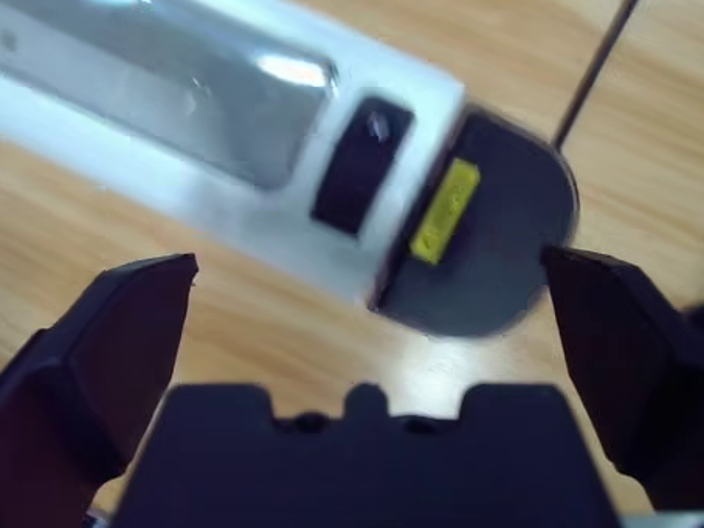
[INFO] camera range to pixel [50, 302]: 39.0cm
[INFO] pixel [341, 144] ↔ pixel [676, 338] distance: 11.1cm
[INFO] distance camera to pixel [341, 144]: 15.4cm
